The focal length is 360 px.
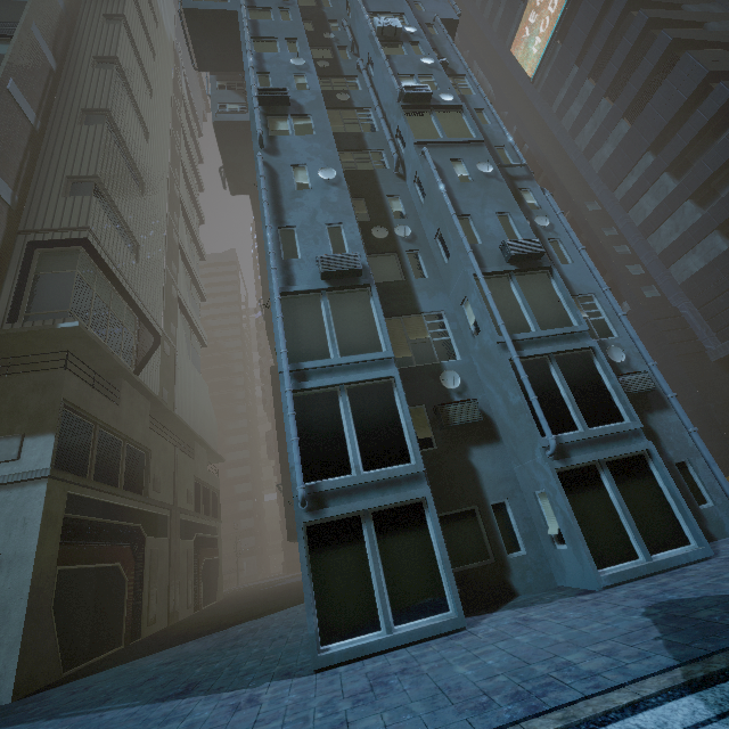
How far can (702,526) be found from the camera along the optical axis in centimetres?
1003

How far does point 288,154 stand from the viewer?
42.9ft

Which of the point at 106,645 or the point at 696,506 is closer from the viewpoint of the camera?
the point at 696,506

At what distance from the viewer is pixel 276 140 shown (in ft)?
43.9

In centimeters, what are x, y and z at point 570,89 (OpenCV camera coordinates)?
(1821, -2436, 3228)

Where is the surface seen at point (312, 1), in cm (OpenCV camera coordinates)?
(-319, -2233, 2244)

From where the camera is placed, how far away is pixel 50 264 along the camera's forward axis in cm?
1712

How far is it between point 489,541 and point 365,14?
2368cm

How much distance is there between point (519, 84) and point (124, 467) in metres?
48.1

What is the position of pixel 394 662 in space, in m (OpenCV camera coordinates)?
(0.51, 5.06, 6.19)

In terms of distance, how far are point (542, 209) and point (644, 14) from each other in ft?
77.5

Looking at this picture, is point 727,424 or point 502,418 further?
point 727,424

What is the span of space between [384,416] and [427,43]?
63.8 ft

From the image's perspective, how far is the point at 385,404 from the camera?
925cm

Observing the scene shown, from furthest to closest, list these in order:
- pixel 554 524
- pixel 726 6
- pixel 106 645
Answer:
pixel 726 6 > pixel 106 645 > pixel 554 524

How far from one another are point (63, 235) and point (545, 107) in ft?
133

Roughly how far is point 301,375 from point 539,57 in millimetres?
43836

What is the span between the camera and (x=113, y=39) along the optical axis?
82.8 ft

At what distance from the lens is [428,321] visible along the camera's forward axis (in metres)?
12.4

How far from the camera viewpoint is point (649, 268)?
88.3 ft

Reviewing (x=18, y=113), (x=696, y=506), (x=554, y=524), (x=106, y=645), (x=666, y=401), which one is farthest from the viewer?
(x=18, y=113)

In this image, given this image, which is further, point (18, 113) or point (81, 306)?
point (18, 113)

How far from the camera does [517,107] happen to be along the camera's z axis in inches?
1405
